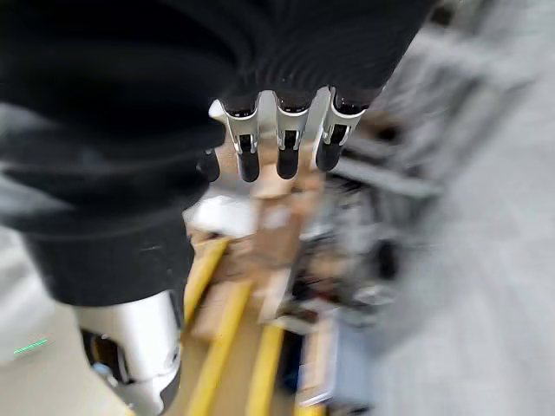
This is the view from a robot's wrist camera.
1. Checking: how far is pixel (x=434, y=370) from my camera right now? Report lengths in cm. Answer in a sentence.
Pixel (x=434, y=370) appears at a camera distance of 103.5cm.
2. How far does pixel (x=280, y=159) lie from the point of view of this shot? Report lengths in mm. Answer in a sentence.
Looking through the camera, pixel (x=280, y=159) is about 181mm away.
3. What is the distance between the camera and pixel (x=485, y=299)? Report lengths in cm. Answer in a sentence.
The range from the camera to pixel (x=485, y=299) is 90.2cm.
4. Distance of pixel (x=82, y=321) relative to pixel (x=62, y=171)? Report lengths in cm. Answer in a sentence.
The direct distance between pixel (x=62, y=171) and pixel (x=82, y=321) works out to 4.7cm.
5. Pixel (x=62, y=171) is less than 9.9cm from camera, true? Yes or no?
yes
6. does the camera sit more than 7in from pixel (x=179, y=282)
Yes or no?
no
